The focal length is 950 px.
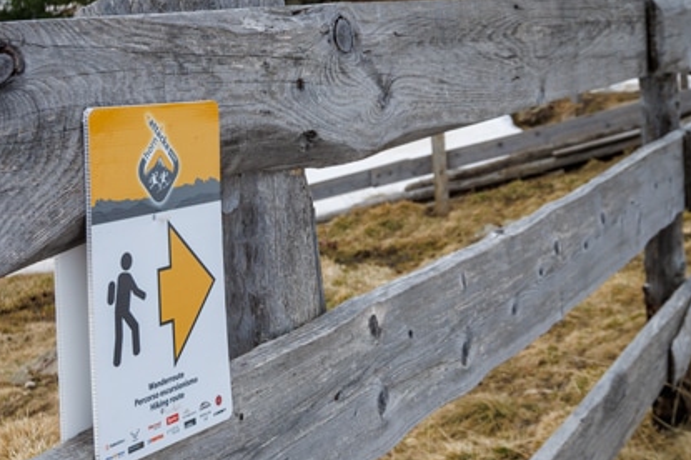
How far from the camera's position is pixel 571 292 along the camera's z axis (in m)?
3.03

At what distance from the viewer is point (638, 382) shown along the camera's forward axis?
139 inches

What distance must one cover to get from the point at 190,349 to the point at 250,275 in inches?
11.2

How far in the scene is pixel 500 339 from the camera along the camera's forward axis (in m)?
2.57

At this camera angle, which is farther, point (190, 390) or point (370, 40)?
point (370, 40)

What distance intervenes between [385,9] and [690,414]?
118 inches

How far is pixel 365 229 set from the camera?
11208 millimetres

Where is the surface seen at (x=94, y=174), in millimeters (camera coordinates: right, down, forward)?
(-347, -79, 1377)

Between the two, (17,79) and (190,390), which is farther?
(190,390)

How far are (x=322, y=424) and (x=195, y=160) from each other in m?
0.63

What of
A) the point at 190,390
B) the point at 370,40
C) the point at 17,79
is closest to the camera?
the point at 17,79

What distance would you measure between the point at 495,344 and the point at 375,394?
1.98ft

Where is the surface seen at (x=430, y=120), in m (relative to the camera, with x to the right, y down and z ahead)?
(0.20, -0.26, 2.25)

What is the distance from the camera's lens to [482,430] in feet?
15.6

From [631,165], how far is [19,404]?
6014 millimetres

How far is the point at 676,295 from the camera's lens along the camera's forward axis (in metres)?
3.94

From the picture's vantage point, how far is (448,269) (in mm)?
2304

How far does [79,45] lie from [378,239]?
31.0 feet

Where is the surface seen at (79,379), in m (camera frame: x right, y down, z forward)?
(-0.38, 0.21, 1.42)

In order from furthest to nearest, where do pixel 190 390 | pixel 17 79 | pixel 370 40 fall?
1. pixel 370 40
2. pixel 190 390
3. pixel 17 79

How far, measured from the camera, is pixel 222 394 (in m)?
1.60

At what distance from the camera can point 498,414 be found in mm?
4868
